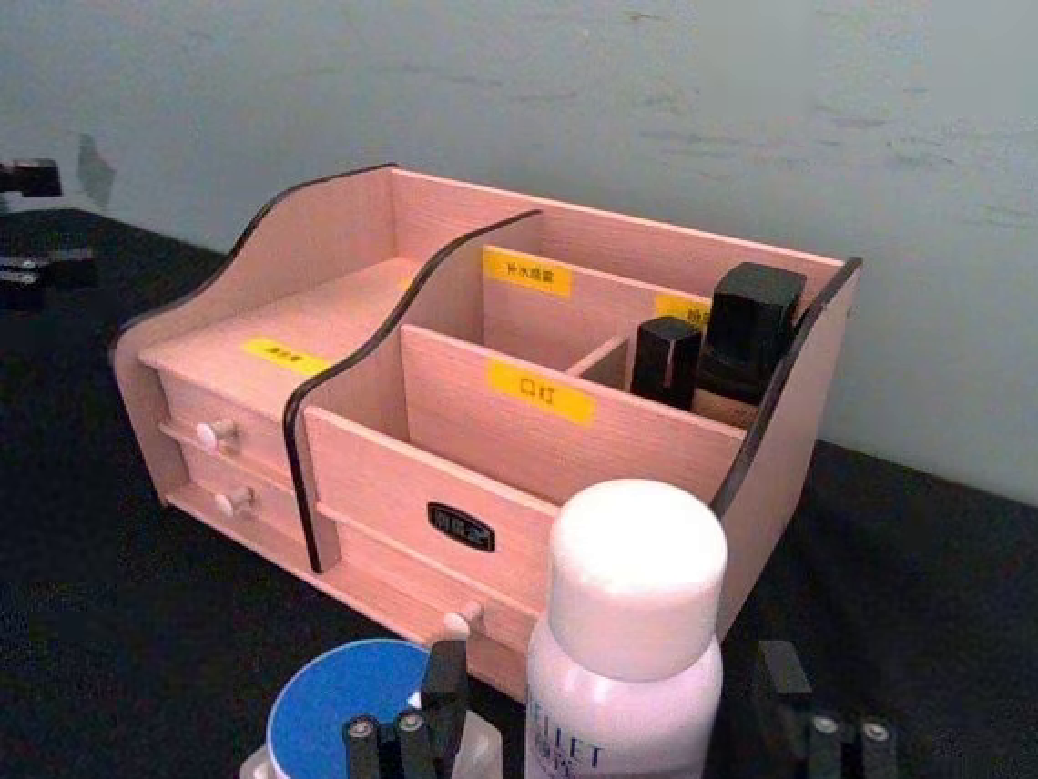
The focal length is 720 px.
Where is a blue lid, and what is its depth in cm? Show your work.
Location: (361, 677)
Opposite edges: (290, 776), (386, 639)
Size in the image = sqrt((386 - 290)^2 + (776 - 639)^2) = 167 px
Physical size: about 4.9 cm
Distance = focal length * physical size / size in the image = 720 * 4.9 / 167 = 21.1 cm
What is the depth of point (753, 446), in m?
0.237
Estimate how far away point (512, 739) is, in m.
0.265
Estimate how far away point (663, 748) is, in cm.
15.5
